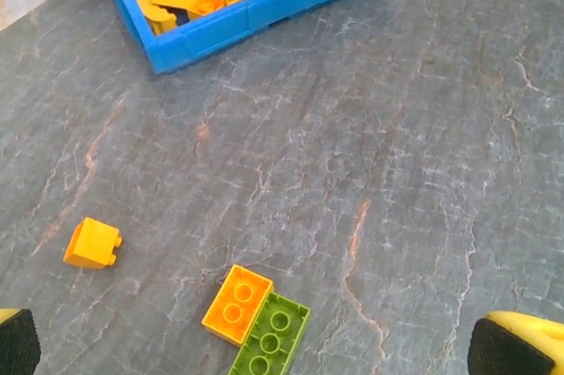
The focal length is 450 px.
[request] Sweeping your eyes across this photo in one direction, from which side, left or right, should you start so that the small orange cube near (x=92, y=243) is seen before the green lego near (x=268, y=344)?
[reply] left
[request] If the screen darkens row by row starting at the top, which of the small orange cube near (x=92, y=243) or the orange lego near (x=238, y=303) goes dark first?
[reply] the small orange cube
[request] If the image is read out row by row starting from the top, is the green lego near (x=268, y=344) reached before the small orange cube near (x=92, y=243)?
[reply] no
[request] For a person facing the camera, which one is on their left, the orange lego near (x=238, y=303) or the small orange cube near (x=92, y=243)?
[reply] the orange lego
